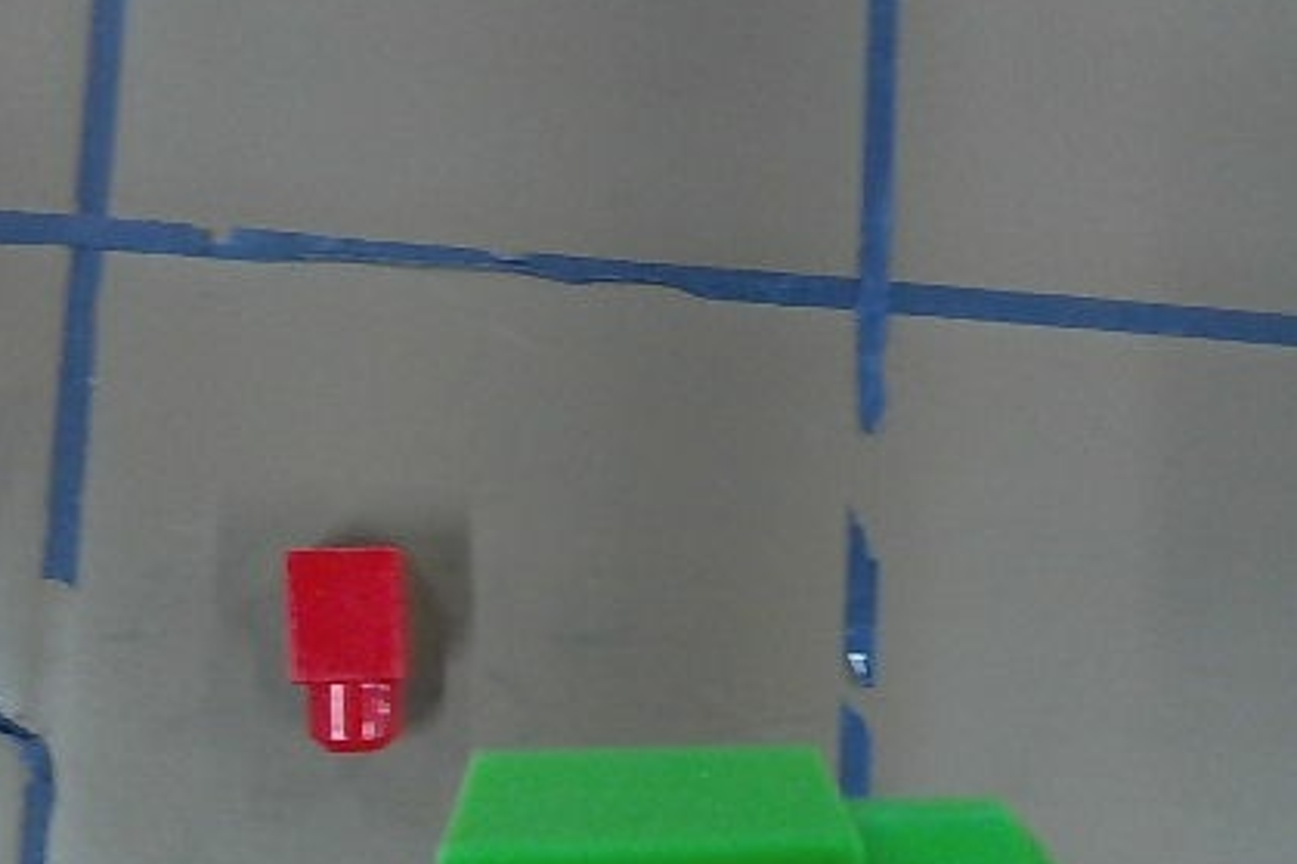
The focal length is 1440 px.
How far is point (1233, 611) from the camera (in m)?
0.445
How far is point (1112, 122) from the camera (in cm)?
45.0
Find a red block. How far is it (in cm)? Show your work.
Position in the image: (345, 589)
Opposite edges: (345, 550), (354, 751)
Span in the image = √((354 - 345)² + (751 - 550)²) = 201 px
Physical span ≈ 5.6 cm
Distance = focal length · physical span / span in the image = 1440 · 5.6 / 201 = 40.1 cm
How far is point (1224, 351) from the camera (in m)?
0.449
